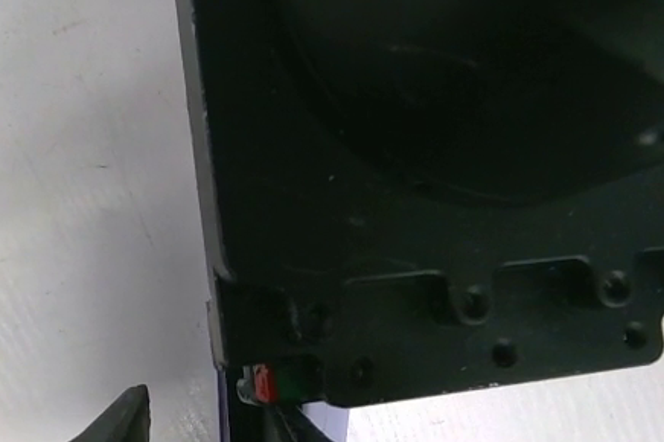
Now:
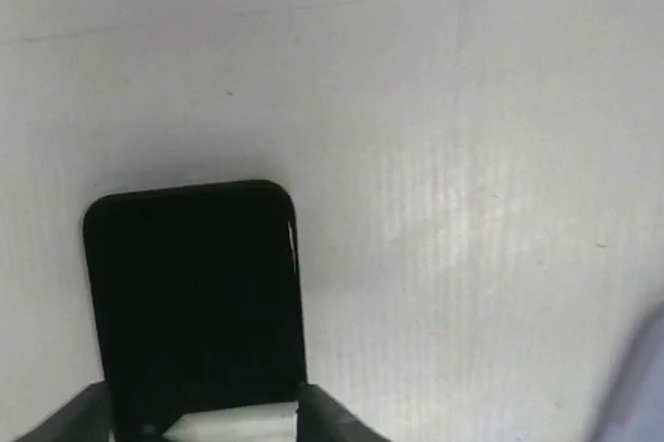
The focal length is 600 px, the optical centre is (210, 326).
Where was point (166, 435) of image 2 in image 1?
out of view
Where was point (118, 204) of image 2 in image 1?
out of view
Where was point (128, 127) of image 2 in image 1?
out of view
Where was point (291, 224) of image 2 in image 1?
out of view
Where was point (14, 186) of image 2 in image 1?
out of view
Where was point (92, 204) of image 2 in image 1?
out of view
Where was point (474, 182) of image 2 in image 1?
out of view
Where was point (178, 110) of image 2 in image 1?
out of view
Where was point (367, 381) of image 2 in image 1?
out of view
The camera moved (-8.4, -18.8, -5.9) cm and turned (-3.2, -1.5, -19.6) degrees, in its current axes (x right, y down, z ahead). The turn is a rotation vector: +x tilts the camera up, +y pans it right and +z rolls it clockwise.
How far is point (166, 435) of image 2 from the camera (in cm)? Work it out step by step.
Same point in image 1: out of view, so can't triangulate
Depth by eye: about 21.8 cm
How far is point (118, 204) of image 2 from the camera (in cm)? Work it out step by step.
Same point in image 1: out of view, so can't triangulate
Depth by eye: about 19.4 cm
